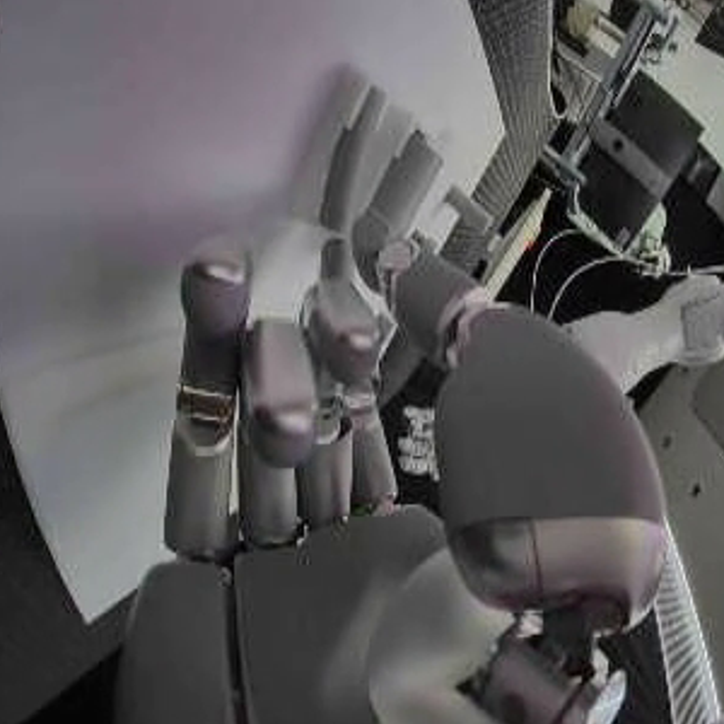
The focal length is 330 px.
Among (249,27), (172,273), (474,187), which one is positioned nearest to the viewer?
(249,27)

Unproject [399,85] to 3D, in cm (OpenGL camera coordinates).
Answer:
(1.6, 10.6, -13.2)

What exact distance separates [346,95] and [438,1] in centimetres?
6.5

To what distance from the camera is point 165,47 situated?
0.058 meters

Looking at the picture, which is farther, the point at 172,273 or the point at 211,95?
the point at 172,273

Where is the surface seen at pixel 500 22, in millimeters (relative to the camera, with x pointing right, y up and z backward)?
(91, 186, -158)

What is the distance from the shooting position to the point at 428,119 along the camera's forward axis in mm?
169

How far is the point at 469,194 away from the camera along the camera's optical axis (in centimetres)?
32.1

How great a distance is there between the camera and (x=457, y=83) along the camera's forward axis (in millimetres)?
167

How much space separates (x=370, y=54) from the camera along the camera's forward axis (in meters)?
0.108

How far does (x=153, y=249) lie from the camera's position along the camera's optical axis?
9.4cm

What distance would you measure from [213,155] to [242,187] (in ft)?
0.059

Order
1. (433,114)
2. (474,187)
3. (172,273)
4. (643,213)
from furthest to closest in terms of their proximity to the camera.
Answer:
(643,213) → (474,187) → (433,114) → (172,273)

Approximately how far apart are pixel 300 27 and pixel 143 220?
0.227ft

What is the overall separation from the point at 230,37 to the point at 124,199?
1.86 inches

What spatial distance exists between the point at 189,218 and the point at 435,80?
0.141m

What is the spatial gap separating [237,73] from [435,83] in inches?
4.80

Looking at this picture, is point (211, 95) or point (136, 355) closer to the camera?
point (211, 95)

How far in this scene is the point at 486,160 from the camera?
11.85 inches

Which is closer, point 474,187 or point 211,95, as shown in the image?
point 211,95

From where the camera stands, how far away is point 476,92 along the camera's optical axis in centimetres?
19.3

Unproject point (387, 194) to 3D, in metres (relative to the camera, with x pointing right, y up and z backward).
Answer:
(0.011, 0.064, -0.147)

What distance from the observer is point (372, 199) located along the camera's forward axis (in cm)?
14.9
